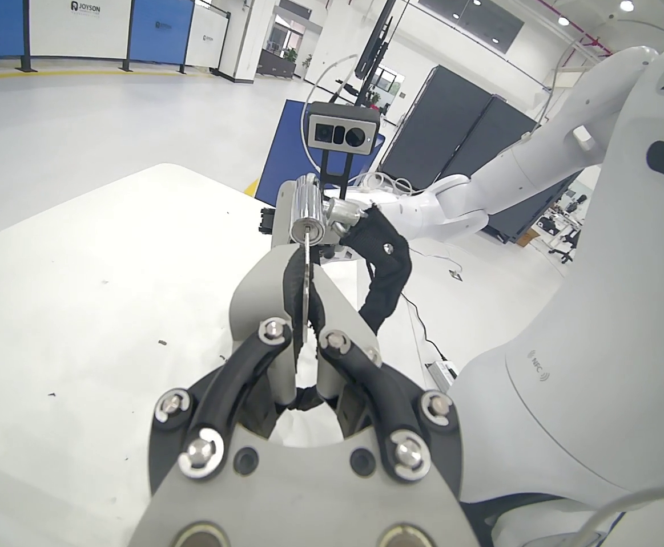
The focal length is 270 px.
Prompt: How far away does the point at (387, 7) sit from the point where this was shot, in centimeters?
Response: 183.3cm

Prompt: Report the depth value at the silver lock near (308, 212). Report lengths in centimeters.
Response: 14.2cm

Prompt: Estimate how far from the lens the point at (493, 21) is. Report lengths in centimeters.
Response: 485.5cm

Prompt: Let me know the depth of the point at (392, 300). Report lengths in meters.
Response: 0.180m

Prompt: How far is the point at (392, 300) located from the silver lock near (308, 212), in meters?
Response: 0.081m

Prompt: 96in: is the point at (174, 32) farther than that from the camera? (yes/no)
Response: Yes

